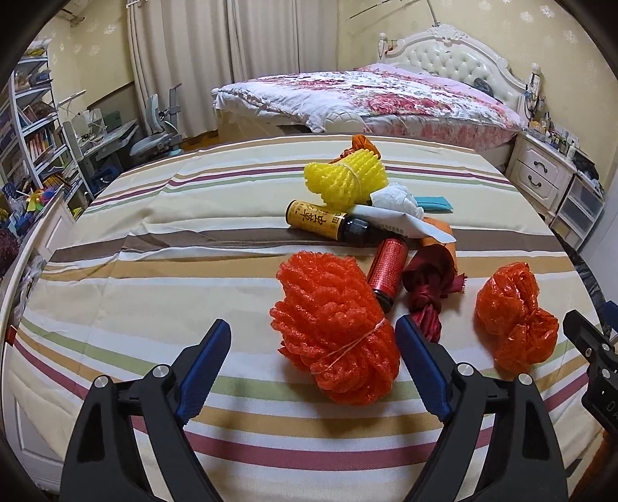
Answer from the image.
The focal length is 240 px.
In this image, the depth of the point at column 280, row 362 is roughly 132 mm.
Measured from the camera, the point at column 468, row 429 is 42 mm away.
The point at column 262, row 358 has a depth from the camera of 133 mm.
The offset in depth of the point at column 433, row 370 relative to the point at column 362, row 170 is -118 mm.
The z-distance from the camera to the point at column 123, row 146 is 1264 mm.
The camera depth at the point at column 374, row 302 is 107 mm.
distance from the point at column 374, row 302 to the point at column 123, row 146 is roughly 2119 mm
